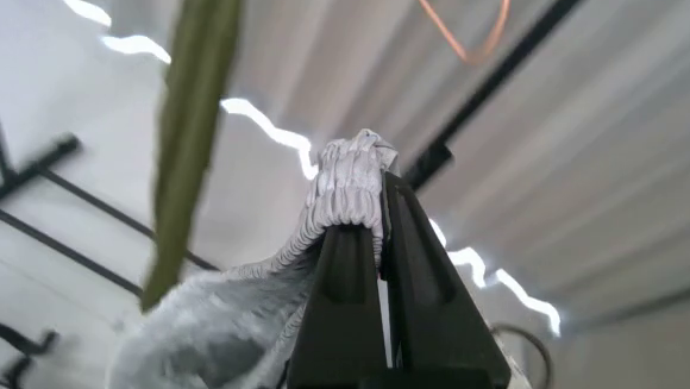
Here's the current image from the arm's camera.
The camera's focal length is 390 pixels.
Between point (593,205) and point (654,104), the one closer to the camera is point (654,104).
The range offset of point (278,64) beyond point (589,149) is 7.9 in.
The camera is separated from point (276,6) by 44.0 in.
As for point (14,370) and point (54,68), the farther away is point (54,68).
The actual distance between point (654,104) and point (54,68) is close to 65.5 in.
